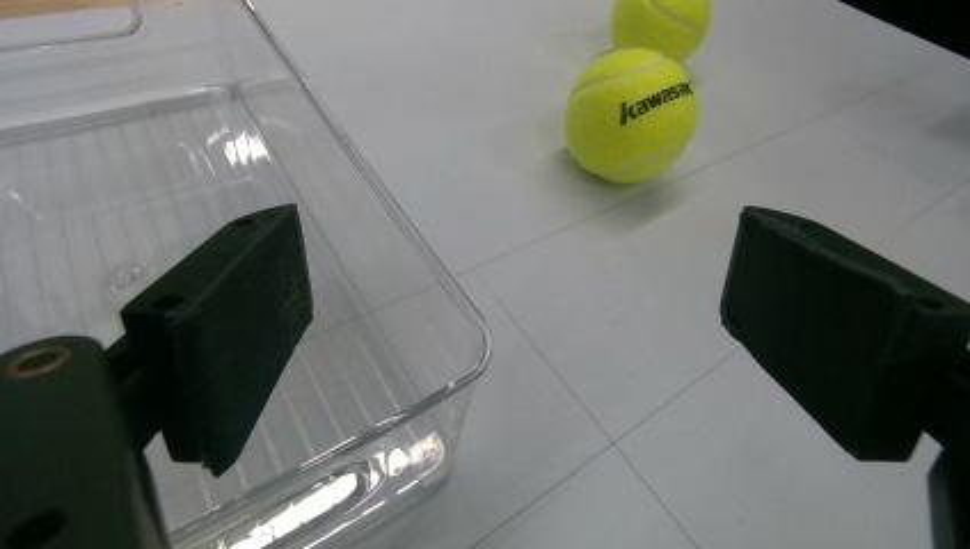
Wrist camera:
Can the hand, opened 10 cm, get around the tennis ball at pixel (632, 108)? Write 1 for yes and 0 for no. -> 1
